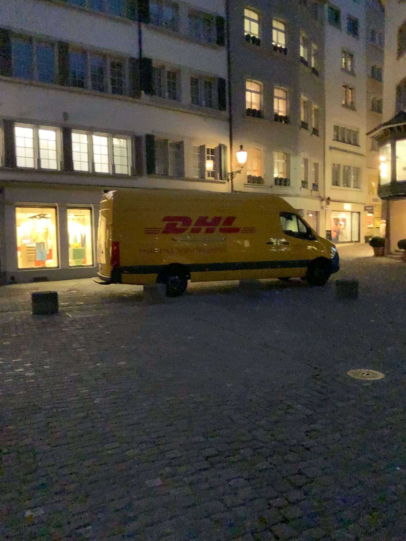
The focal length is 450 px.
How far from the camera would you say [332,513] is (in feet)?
7.03

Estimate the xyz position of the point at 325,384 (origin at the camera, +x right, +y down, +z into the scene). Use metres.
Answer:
(1.08, 1.05, 3.90)

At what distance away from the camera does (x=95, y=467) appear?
262 centimetres

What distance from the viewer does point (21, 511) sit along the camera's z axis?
2219 mm

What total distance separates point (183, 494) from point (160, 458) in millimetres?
399

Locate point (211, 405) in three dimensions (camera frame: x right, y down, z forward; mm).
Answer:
(73, 1108, 3514)

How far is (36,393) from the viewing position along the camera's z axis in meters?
3.93

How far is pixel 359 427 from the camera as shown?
9.98 feet

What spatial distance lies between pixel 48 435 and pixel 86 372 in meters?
1.42

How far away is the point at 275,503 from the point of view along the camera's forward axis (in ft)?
7.33

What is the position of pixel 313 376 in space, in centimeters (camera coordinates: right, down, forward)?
(103, 104, 415)

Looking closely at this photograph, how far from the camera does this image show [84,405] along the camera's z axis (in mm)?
3594

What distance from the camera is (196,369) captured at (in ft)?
14.8

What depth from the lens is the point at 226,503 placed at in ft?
7.37

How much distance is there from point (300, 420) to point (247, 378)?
104cm
